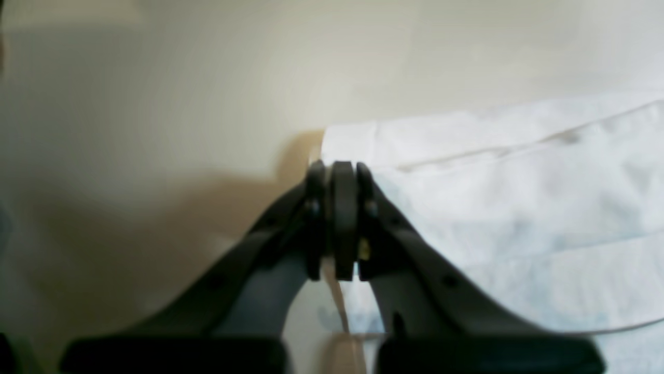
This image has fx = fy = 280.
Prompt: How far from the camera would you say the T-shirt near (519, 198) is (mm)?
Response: 150

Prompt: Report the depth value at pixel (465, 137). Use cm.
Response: 16

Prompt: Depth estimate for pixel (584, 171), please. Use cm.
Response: 15

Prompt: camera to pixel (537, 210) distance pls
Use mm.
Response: 149

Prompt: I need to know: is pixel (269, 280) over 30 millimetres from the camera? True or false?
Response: true

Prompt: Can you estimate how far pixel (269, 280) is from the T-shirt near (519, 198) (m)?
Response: 0.14

